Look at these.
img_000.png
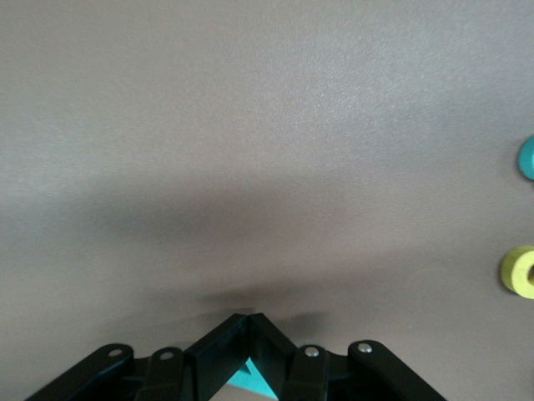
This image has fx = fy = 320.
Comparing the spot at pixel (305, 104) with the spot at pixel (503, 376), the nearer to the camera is the spot at pixel (305, 104).
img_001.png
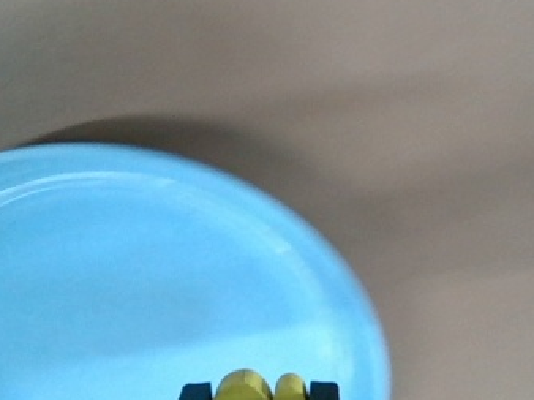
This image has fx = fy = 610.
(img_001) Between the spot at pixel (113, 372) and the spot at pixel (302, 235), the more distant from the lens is the spot at pixel (113, 372).
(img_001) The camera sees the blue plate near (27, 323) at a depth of 23.1 cm.
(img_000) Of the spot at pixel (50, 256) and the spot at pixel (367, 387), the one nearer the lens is the spot at pixel (367, 387).
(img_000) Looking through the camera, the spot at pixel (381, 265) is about 15.8 cm away.
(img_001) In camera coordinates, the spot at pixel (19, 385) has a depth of 24.3 cm.
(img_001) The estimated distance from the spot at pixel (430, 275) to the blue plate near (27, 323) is 15.1 cm.
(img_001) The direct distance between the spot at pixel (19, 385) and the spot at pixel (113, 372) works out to 3.7 cm.
